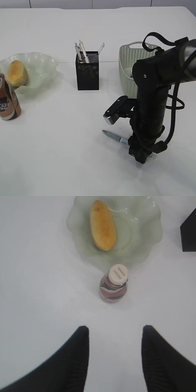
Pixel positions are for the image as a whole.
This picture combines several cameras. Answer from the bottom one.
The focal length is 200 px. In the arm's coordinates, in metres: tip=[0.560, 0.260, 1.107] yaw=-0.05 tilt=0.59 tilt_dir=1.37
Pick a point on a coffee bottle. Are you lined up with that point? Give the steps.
Coffee bottle: at (114, 282)
Where the gripper would land: (97, 333)
Gap right in the image ≈ 0.019 m
Gap up in the image ≈ 0.082 m
Image right, in the arm's axes = (cos(yaw), sin(yaw)) = (cos(-0.05), sin(-0.05)) = (0.999, -0.050)
Image up, in the arm's axes = (-sin(yaw), cos(yaw)) = (0.050, 0.999)
Move = gap right × image right + gap up × image up = 0.019 × (0.999, -0.050) + 0.082 × (0.050, 0.999) = (0.023, 0.081) m
Target = tip + move = (0.560, 0.260) + (0.023, 0.081) = (0.583, 0.341) m
Distance to move = √(0.023² + 0.081²) = 0.084 m
Lined up (within 0.02 m)? 0.084 ≥ 0.02, so no
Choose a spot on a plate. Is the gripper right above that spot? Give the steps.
Plate: at (146, 232)
Where the gripper would land: (97, 333)
Gap right in the image ≈ 0.112 m
Gap up in the image ≈ 0.241 m
Image right, in the arm's axes = (cos(yaw), sin(yaw)) = (cos(-0.05), sin(-0.05)) = (0.999, -0.050)
Image up, in the arm's axes = (-sin(yaw), cos(yaw)) = (0.050, 0.999)
Move = gap right × image right + gap up × image up = 0.112 × (0.999, -0.050) + 0.241 × (0.050, 0.999) = (0.124, 0.235) m
Target = tip + move = (0.560, 0.260) + (0.124, 0.235) = (0.684, 0.495) m
Distance to move = √(0.124² + 0.235²) = 0.266 m
Lined up (within 0.02 m)? 0.266 ≥ 0.02, so no
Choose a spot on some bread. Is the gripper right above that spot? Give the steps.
Bread: at (102, 224)
Where the gripper would land: (97, 333)
Gap right in the image ≈ 0.002 m
Gap up in the image ≈ 0.234 m
Image right, in the arm's axes = (cos(yaw), sin(yaw)) = (cos(-0.05), sin(-0.05)) = (0.999, -0.050)
Image up, in the arm's axes = (-sin(yaw), cos(yaw)) = (0.050, 0.999)
Move = gap right × image right + gap up × image up = 0.002 × (0.999, -0.050) + 0.234 × (0.050, 0.999) = (0.014, 0.234) m
Target = tip + move = (0.560, 0.260) + (0.014, 0.234) = (0.574, 0.494) m
Distance to move = √(0.014² + 0.234²) = 0.234 m
Lined up (within 0.02 m)? 0.234 ≥ 0.02, so no
